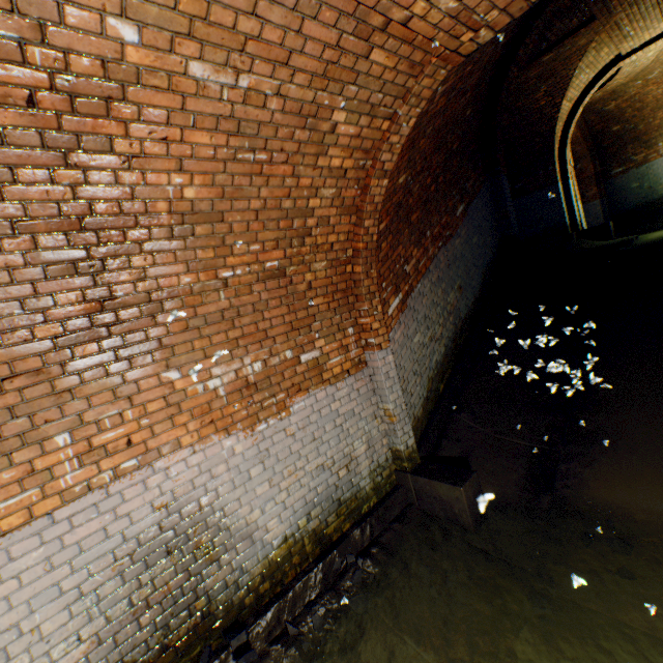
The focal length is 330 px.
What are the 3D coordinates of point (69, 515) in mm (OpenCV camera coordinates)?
(-1777, 1249, 2252)

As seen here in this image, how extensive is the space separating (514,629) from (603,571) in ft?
3.22

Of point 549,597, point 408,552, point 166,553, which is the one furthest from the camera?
point 408,552

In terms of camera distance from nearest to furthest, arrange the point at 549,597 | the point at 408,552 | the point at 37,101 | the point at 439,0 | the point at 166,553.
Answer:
the point at 37,101, the point at 439,0, the point at 166,553, the point at 549,597, the point at 408,552

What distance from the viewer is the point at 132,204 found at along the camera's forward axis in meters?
2.18

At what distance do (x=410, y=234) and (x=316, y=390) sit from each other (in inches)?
111

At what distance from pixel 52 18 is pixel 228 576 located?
12.3 ft

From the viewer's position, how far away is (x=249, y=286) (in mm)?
3061

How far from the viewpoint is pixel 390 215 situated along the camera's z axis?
4418 millimetres

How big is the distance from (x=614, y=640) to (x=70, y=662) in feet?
13.1

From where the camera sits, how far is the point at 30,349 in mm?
2107

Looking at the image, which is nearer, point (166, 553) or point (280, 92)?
point (280, 92)

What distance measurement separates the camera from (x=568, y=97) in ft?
30.0

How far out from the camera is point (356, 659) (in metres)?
2.79

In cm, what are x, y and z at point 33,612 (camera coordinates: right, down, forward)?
(-189, 178, 210)

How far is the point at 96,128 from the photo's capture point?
1.82 metres

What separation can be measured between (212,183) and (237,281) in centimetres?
83

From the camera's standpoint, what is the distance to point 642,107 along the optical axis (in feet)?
36.6

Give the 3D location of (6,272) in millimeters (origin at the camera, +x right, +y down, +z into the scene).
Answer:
(-1885, -340, 1924)

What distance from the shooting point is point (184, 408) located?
2.76m

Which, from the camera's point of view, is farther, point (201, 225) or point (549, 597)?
point (549, 597)

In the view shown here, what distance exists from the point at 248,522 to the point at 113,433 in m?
1.42

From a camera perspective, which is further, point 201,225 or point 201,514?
point 201,514
